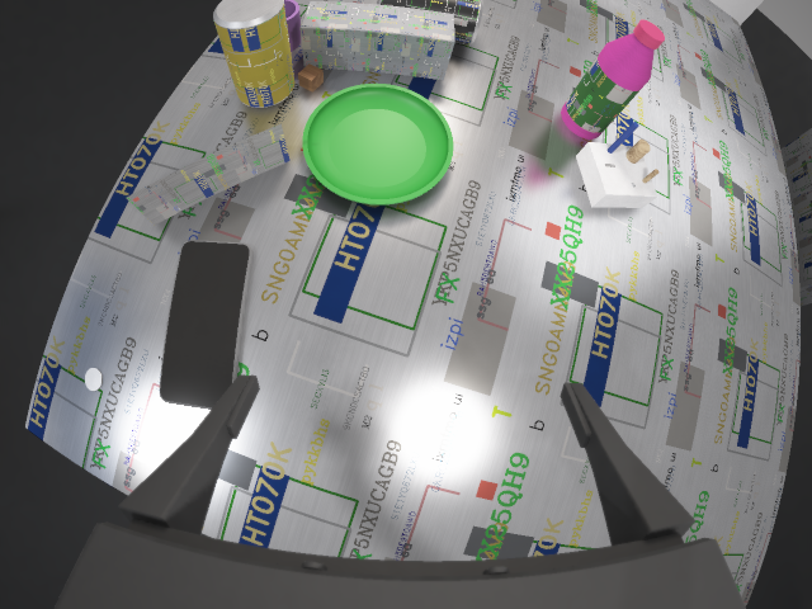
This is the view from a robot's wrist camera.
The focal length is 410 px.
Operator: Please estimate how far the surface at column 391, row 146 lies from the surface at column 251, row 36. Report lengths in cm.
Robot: 17.6 cm
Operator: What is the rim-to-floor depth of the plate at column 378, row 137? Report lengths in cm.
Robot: 1.4 cm
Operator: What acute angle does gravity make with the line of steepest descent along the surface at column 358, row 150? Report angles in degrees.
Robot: 90 degrees
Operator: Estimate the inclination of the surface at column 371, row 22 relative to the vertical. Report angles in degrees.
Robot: 90 degrees
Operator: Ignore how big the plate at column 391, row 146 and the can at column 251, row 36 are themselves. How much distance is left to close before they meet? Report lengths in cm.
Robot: 4.4 cm
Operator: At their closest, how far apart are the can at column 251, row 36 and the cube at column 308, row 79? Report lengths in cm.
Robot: 0.5 cm
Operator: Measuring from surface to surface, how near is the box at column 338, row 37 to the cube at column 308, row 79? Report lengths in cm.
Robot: 1.1 cm
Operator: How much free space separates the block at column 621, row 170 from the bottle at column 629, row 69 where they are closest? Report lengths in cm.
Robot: 2.6 cm
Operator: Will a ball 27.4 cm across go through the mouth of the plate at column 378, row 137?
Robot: No
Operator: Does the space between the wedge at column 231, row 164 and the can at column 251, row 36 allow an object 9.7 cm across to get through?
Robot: No
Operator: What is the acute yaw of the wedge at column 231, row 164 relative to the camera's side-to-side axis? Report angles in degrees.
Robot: 27 degrees
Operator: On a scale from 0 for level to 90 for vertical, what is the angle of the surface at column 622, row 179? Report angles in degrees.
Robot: 0 degrees
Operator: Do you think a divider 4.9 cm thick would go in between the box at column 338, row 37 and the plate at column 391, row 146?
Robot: No
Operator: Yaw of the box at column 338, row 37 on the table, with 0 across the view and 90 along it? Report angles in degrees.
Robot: 3 degrees
